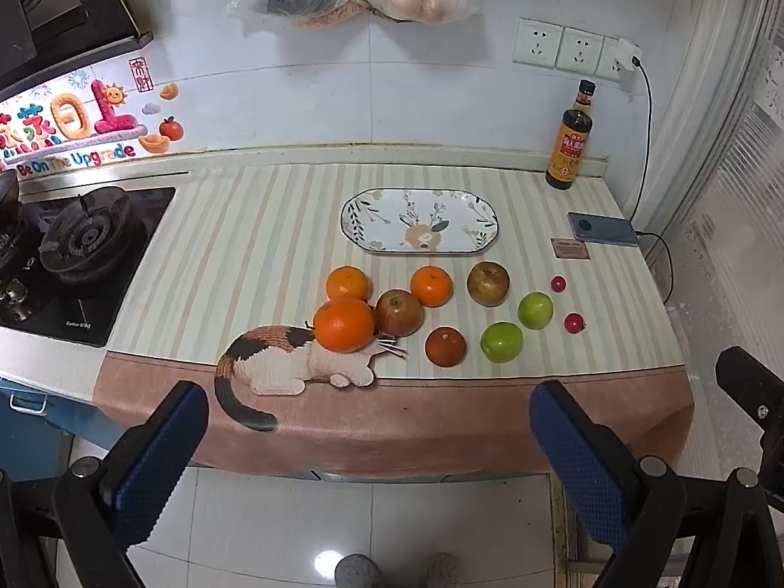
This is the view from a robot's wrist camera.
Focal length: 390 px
**Question:** From the camera's spot, on which side of the brown apple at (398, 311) should I tell someone to look for the bottle at (575, 129), right or left?
**Answer:** Right.

**Question:** From the camera's view, which side of the bottle at (575, 129) should I push, left or right, to slide it toward the brown apple?
**Answer:** Right.

**Question:** If the oval plate at (405, 222) and the brown apple were each laid flat in a case, which would need the longer case, the brown apple or the oval plate at (405, 222)?
**Answer:** The oval plate.

**Question:** Held at the same distance in front of a wrist camera, which would block less of the view, the brown apple or the oval plate at (405, 222)?
**Answer:** The brown apple.

